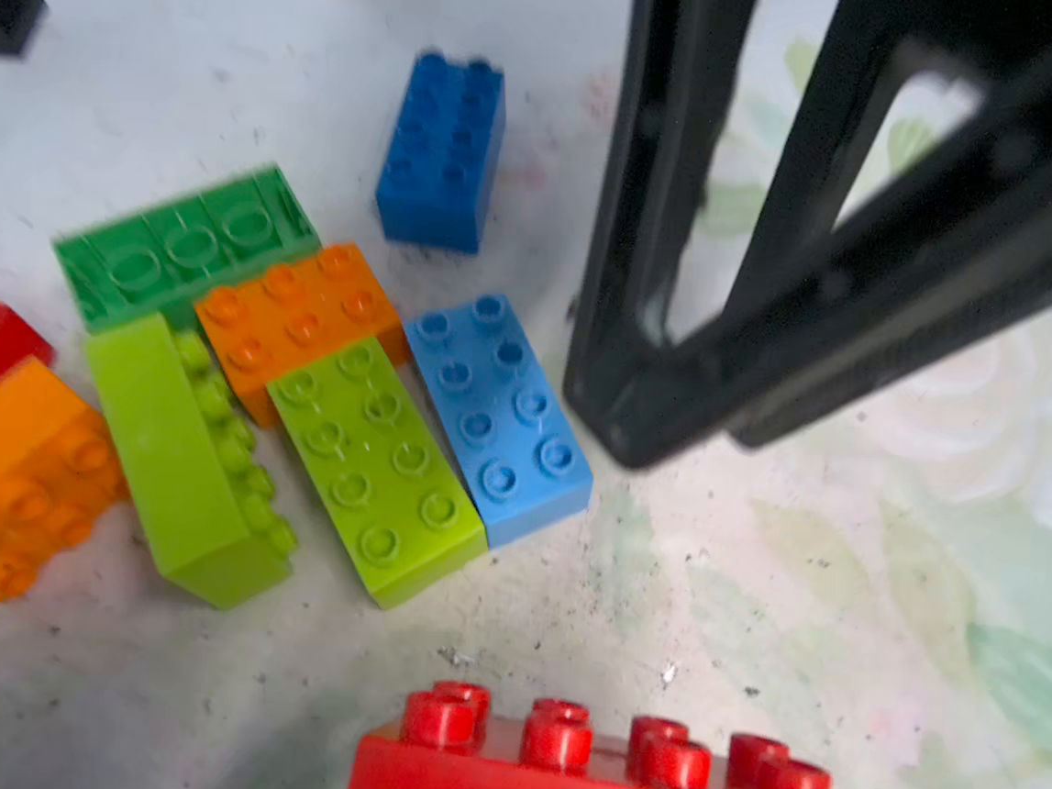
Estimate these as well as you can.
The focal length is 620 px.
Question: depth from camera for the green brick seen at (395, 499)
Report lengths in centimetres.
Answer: 15.3 cm

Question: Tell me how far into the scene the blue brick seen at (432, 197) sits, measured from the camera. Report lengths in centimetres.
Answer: 19.1 cm

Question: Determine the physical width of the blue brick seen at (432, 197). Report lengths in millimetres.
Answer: 34 mm

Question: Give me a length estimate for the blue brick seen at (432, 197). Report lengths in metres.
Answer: 0.063 m

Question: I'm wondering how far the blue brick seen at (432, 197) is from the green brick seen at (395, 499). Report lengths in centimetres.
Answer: 9.5 cm

